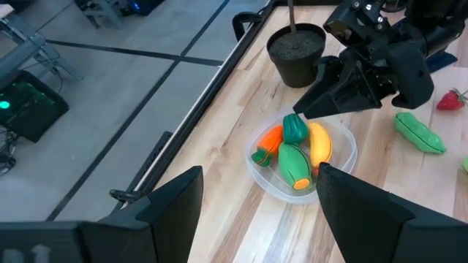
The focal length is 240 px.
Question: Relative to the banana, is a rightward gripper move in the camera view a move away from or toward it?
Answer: toward

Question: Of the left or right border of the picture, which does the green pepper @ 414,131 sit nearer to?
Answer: right

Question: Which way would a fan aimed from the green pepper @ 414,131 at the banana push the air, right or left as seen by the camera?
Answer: left

